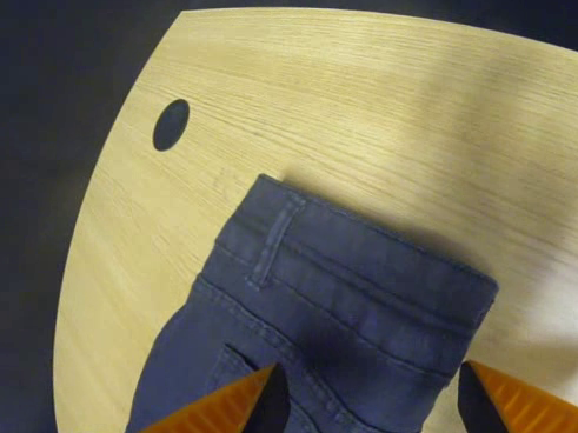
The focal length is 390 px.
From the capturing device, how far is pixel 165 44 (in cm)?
41.8

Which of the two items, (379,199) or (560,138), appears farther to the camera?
(379,199)

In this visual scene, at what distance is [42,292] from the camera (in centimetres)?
43.5

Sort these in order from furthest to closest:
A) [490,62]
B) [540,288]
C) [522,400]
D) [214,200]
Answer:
[214,200]
[490,62]
[540,288]
[522,400]

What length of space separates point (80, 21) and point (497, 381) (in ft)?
1.588

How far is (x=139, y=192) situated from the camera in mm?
349

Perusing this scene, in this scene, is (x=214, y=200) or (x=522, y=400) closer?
(x=522, y=400)

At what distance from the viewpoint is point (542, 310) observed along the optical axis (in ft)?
0.433

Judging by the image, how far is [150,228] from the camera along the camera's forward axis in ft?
1.056

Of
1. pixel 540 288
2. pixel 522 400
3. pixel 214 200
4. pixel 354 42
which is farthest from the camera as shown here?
pixel 214 200

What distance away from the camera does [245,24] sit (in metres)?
0.319

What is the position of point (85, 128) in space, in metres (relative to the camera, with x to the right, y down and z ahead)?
(-0.257, -0.119, 0.409)

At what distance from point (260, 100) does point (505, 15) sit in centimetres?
48.5

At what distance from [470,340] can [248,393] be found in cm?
9.5

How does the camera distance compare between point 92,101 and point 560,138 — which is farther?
point 92,101

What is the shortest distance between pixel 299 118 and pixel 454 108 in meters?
0.103

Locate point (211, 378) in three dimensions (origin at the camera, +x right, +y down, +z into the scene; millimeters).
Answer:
(-54, 116, 220)

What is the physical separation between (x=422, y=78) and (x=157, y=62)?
346 mm

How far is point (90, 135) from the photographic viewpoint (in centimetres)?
41.9

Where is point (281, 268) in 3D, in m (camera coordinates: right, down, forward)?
(-0.004, 0.032, 0.205)

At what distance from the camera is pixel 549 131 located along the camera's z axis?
0.473 ft

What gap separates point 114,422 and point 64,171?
335 millimetres

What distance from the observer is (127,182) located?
36.9 centimetres
